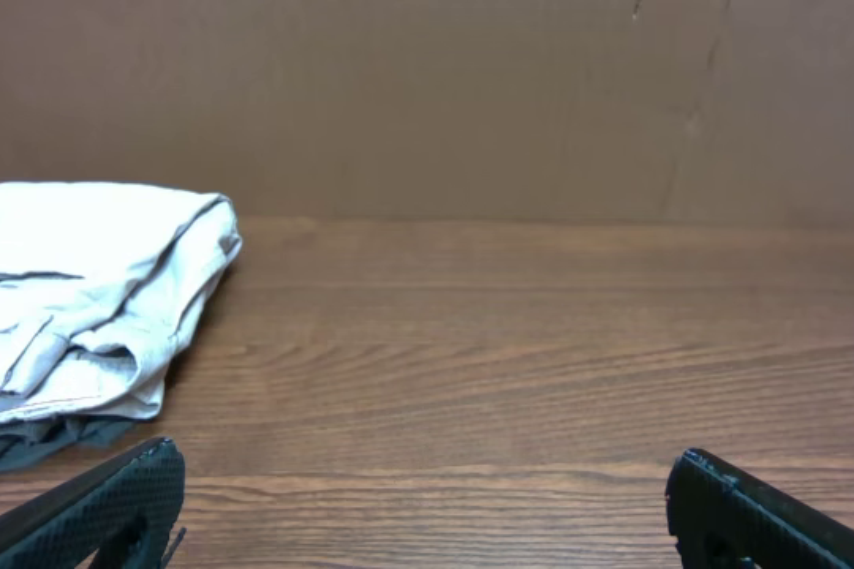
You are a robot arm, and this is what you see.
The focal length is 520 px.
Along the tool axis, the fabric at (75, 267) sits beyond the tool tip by 0.250 metres.
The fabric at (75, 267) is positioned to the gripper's left.
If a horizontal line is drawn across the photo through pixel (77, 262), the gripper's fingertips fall below it.
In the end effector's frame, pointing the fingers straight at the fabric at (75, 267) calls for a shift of 0.245 metres left and 0.072 metres down.
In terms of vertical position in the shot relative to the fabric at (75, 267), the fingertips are further down.
